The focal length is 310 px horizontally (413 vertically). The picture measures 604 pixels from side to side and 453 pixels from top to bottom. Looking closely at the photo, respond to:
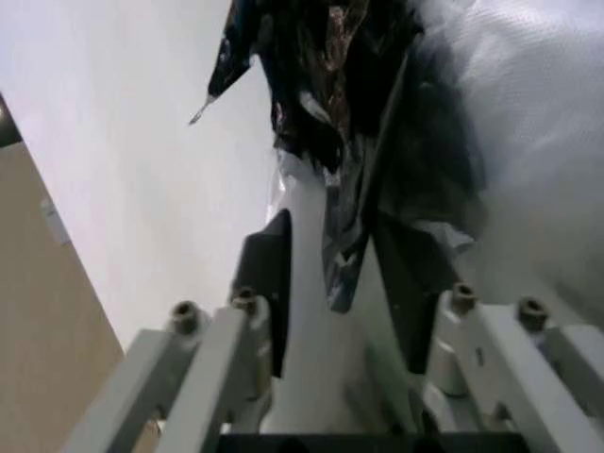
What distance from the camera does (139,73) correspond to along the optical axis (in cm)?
28.9

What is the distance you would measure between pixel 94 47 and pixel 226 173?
22.6 cm

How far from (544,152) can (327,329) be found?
4.23 inches

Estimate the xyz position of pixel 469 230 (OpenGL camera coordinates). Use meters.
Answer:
(0.060, 0.000, -0.109)

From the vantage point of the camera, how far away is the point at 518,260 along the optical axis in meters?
0.097

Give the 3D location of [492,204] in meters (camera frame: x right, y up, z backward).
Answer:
(0.062, 0.006, -0.098)

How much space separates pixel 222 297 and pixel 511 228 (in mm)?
260

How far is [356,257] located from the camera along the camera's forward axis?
0.120m

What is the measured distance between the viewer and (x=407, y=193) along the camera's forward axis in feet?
0.397

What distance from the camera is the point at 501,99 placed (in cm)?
8.7

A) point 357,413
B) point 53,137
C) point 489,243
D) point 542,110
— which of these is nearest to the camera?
point 542,110

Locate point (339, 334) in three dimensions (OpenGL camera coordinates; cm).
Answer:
(2.0, -4.1, -15.8)

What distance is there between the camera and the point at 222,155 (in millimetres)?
239

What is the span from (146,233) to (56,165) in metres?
0.377

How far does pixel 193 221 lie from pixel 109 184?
218 millimetres

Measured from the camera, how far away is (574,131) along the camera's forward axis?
76 millimetres

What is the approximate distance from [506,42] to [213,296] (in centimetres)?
29.1

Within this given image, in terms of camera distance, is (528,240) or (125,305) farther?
(125,305)

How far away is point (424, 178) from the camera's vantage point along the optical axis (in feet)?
0.377

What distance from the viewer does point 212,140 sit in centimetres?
24.1

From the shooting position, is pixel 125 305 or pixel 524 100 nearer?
pixel 524 100

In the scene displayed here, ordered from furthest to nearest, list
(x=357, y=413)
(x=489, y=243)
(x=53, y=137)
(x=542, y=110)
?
(x=53, y=137)
(x=357, y=413)
(x=489, y=243)
(x=542, y=110)
